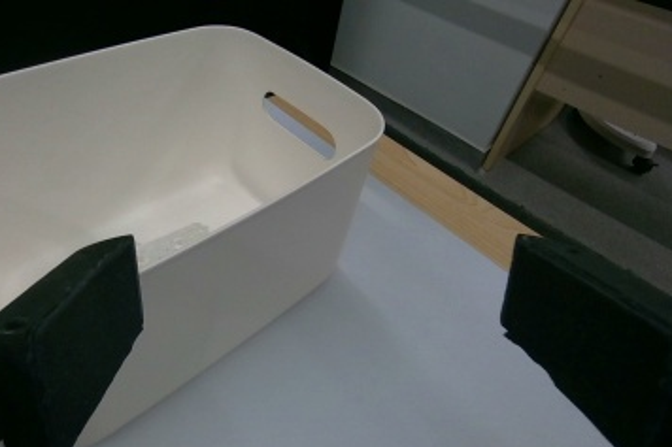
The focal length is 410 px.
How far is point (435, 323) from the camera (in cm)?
32.3
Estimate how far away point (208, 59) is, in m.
0.325
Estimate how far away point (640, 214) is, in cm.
138.6
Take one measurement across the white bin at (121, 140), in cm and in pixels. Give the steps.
Physical size: about 22.3 cm
Edges: (89, 55), (172, 388)
Size in pixels = sqrt((172 - 89)^2 + (388 - 55)^2) = 343 px
